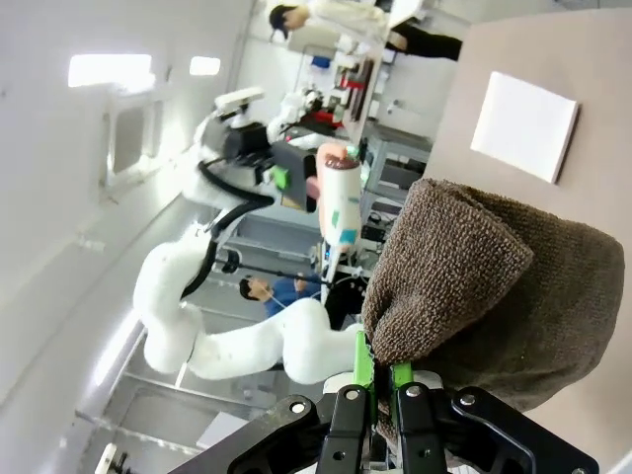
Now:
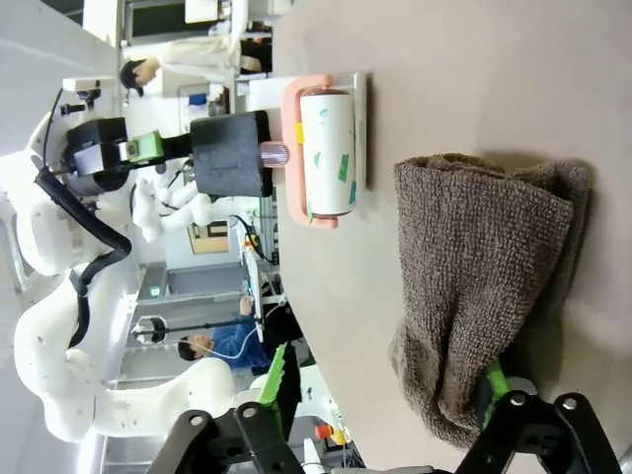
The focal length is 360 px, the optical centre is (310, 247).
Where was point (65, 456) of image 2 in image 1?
[89, 351]
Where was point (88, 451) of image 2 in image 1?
[111, 354]
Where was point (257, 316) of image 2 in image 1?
[327, 280]
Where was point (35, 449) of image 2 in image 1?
[63, 335]
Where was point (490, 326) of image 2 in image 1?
on the gripper
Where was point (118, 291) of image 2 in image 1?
[191, 216]
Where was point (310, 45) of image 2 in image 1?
[519, 61]
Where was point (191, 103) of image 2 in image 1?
[314, 63]
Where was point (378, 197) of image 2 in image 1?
[565, 195]
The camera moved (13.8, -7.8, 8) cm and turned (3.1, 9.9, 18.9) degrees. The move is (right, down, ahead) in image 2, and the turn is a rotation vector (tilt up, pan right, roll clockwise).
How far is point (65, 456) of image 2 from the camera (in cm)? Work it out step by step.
Same point in image 1: (89, 351)
Lens distortion: too large to triangulate
Depth by eye ≈ 206.4 cm
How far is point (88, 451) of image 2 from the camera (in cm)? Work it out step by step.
Same point in image 1: (111, 354)
Lens distortion: too large to triangulate
Depth by eye ≈ 246.8 cm
